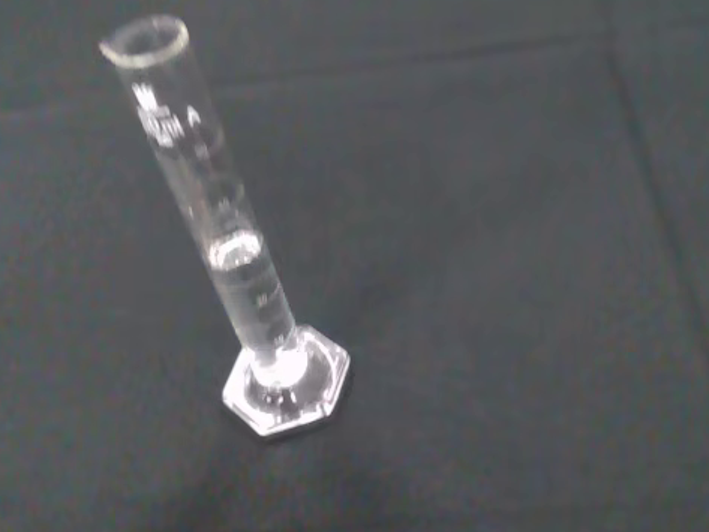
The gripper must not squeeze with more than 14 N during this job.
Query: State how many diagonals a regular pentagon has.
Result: A regular pentagon has five diagonals.
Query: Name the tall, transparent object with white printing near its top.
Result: A graduated cylinder
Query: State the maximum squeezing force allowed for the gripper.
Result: 14 N
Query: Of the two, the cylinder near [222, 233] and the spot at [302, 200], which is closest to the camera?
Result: Going with the cylinder near [222, 233].
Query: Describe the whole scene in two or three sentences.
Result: A clear graduated cylinder with a hexagonal base stands on a dark, creased surface. It is partly filled with a clear liquid and has white markings on its side. Nothing else is sitting on the surface around it.
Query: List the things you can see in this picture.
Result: A graduated cylinder holding some clear liquid, on a dark cloth-like surface.
